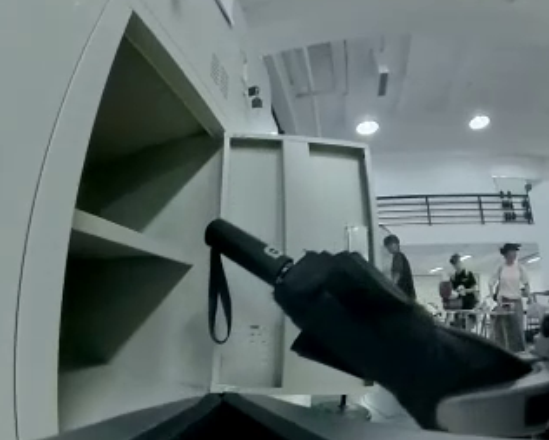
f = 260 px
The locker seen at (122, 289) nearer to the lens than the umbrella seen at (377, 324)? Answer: no
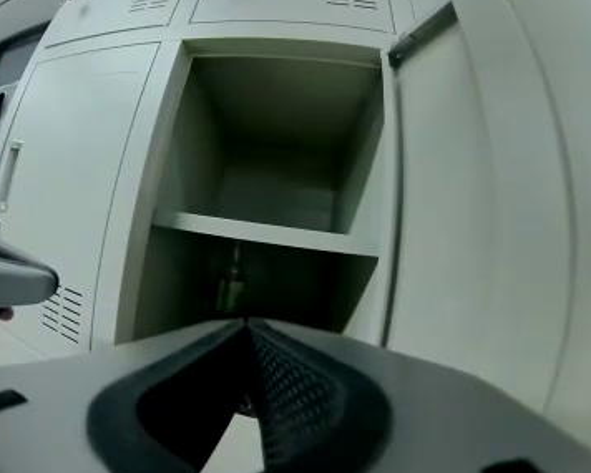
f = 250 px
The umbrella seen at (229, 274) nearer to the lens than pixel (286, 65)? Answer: no
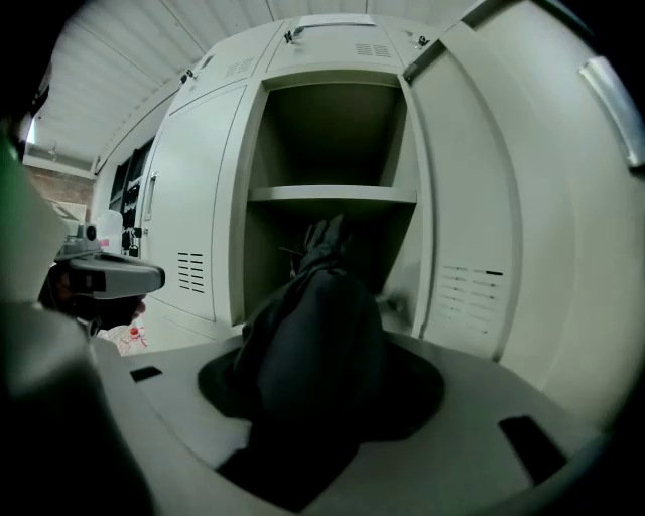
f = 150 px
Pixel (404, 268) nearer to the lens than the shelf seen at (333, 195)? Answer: no
